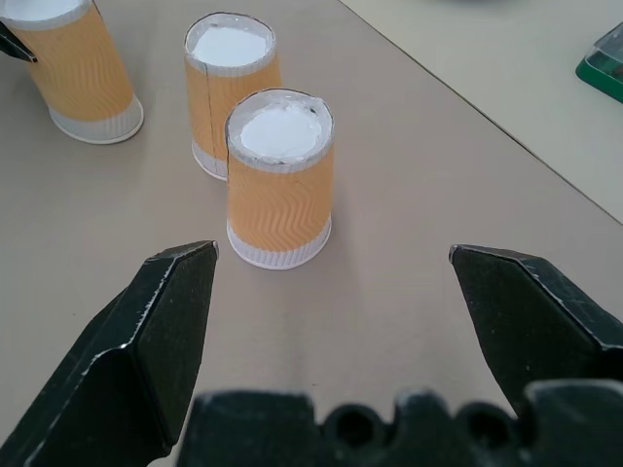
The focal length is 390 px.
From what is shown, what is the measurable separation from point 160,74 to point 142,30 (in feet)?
0.210

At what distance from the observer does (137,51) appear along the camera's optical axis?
0.334 m

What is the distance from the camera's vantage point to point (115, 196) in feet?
0.836

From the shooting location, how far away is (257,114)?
7.38 inches

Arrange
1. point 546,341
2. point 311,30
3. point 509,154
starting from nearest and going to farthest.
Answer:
1. point 546,341
2. point 509,154
3. point 311,30

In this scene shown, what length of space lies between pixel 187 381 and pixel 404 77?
33.8 centimetres

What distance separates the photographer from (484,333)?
87mm

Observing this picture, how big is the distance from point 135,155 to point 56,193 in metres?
0.056

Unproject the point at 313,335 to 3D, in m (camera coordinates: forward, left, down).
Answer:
(0.217, -0.004, 0.058)

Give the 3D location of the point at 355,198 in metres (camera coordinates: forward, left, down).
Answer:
(0.270, -0.034, -0.023)

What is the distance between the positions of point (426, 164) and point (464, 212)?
1.87 inches

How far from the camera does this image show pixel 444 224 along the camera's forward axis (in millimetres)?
264

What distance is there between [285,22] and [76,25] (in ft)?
0.683

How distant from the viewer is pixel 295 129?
0.183m

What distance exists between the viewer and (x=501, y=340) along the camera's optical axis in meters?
0.080

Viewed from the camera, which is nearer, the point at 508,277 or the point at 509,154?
the point at 508,277

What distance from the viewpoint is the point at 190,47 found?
21.2 centimetres

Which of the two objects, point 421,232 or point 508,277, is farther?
point 421,232

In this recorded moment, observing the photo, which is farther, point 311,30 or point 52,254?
point 311,30

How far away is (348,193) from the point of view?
27.2 cm

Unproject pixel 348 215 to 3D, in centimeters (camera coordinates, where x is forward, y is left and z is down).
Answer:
(26.2, -2.9, -1.1)

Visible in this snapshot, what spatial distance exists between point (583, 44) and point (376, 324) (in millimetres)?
395

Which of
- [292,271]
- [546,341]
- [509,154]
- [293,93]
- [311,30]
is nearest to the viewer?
[546,341]
